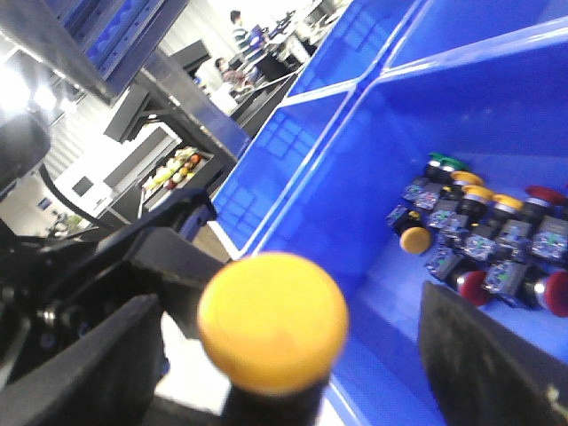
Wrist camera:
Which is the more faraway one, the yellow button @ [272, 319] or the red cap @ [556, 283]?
The red cap
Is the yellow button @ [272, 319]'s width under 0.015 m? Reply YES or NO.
NO
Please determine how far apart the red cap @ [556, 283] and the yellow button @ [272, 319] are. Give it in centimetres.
34.8 cm
